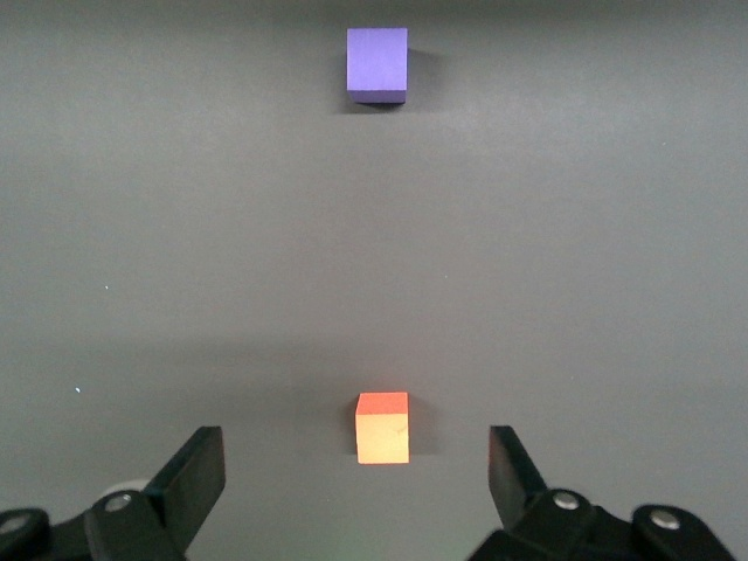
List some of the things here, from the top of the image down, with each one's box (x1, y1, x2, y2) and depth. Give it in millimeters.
1. purple cube: [347, 28, 408, 104]; 454 mm
2. orange cube: [355, 393, 409, 464]; 525 mm

